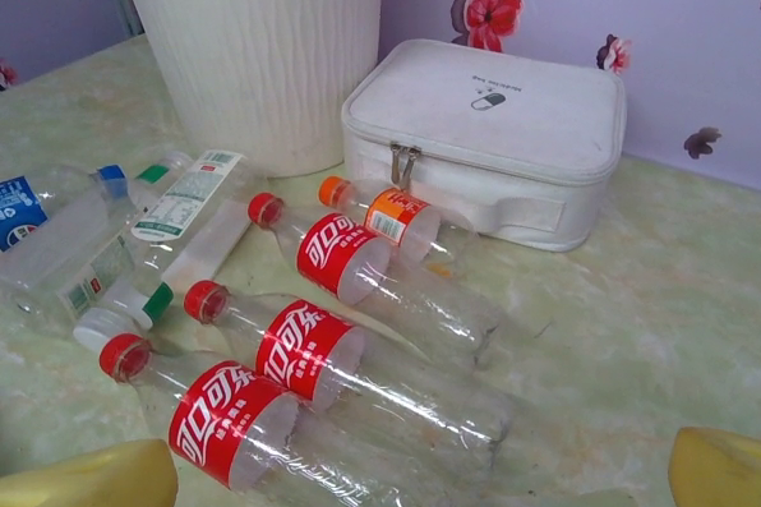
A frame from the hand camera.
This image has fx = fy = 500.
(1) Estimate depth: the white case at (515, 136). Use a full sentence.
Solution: The white case at (515, 136) is at a depth of 44.2 cm.
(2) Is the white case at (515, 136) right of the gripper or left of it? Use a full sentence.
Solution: The white case at (515, 136) lies to the gripper's right.
